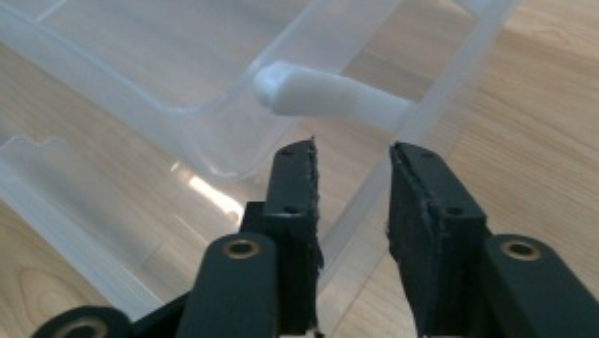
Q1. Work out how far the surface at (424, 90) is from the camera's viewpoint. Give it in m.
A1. ~0.250 m

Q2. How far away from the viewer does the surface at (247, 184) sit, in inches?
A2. ~9.2 in

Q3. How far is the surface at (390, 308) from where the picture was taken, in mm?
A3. ~192 mm

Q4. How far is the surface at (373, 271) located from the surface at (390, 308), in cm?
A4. ~1.7 cm

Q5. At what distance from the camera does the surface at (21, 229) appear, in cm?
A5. ~23.6 cm

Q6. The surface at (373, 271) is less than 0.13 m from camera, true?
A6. no

